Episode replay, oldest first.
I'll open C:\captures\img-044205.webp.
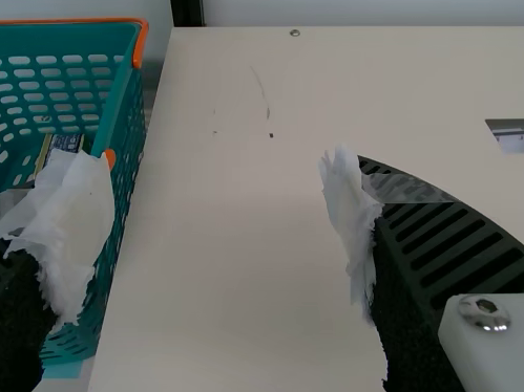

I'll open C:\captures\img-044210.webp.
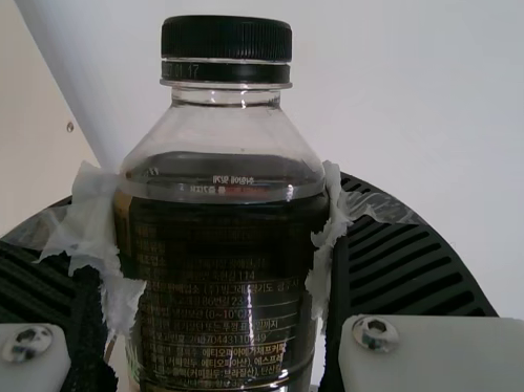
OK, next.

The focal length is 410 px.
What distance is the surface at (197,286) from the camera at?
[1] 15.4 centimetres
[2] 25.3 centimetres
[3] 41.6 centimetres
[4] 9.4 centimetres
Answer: 4
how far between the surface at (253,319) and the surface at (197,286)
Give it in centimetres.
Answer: 1.6 centimetres
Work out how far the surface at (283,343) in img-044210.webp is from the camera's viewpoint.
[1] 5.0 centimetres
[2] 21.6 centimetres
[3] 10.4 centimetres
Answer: 3
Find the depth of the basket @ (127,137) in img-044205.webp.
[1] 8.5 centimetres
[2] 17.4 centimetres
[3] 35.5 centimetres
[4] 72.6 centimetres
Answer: 3
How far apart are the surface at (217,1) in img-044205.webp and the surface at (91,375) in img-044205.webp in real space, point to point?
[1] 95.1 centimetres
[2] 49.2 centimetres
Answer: 2
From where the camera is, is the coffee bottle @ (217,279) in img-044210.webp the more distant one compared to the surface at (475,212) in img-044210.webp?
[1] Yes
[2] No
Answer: 2
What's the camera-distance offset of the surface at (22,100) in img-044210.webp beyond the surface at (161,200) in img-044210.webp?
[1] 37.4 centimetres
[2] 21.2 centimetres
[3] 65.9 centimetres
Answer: 1
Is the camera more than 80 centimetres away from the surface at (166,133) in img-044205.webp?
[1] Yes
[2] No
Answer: 2
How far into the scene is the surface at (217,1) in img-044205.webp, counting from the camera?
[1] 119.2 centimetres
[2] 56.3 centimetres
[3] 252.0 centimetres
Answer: 2
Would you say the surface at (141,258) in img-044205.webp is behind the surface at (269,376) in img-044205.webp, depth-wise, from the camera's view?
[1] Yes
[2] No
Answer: 1
